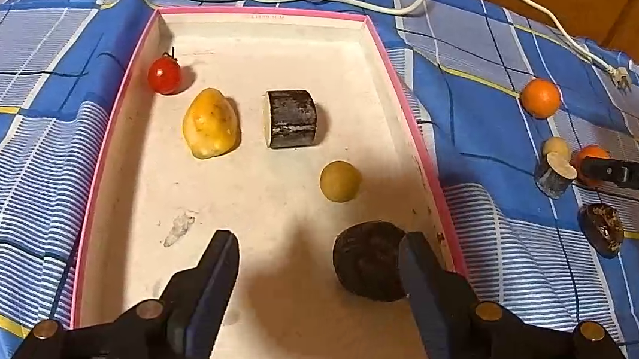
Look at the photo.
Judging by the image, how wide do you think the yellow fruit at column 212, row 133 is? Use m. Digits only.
0.035
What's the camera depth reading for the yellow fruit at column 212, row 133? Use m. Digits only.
0.213
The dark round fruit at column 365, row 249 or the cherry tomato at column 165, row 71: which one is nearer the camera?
dark round fruit
